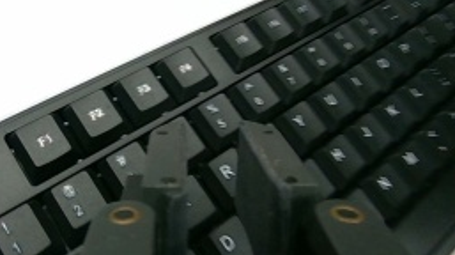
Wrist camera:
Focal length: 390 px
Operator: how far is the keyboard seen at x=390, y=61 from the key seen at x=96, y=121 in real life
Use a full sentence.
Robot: Between the key seen at x=96, y=121 and the keyboard seen at x=390, y=61, the distance is 0.133 m.
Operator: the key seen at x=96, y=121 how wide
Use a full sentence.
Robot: A grasp on the key seen at x=96, y=121 requires a jaw opening of about 0.015 m.
